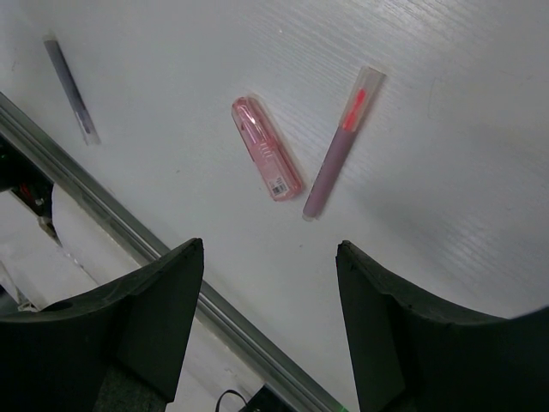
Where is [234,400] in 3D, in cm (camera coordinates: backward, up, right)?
(-45.2, -26.7, -6.4)

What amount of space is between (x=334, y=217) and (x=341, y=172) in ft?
0.123

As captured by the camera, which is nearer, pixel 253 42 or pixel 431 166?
pixel 431 166

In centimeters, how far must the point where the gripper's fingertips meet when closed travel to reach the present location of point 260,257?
17.7

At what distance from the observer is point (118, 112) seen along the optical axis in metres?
0.350

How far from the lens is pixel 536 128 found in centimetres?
17.3

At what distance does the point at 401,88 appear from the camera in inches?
7.85

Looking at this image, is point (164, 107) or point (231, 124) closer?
point (231, 124)

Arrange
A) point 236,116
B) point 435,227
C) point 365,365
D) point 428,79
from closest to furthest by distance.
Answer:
point 365,365, point 428,79, point 435,227, point 236,116

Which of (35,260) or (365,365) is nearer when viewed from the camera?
(365,365)

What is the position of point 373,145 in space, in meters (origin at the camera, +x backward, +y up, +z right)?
(-0.222, 0.038, 0.060)

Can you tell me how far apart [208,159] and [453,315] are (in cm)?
26.6

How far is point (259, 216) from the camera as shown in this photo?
0.301 m

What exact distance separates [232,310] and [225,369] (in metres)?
0.102

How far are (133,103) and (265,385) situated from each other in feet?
1.139

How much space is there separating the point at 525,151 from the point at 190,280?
0.183 m

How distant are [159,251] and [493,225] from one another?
1.183 feet

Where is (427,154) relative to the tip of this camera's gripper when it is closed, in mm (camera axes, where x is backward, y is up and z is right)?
(-57, 49, 95)

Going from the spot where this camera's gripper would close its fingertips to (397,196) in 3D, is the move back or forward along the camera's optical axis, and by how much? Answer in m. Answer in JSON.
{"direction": "forward", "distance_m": 0.078}

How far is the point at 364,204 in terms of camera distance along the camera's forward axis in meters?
0.242

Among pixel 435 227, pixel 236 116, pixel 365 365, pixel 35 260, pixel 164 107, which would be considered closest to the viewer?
pixel 365 365

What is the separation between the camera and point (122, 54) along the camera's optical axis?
31.3cm

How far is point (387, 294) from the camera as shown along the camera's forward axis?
0.280 ft

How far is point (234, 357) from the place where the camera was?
40.8 centimetres

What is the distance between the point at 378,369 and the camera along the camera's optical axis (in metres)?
0.083

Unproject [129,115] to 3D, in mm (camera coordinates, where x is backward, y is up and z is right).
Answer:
(-342, 90, -156)

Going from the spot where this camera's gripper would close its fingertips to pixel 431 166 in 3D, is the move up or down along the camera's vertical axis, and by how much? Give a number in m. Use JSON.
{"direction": "up", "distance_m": 0.042}
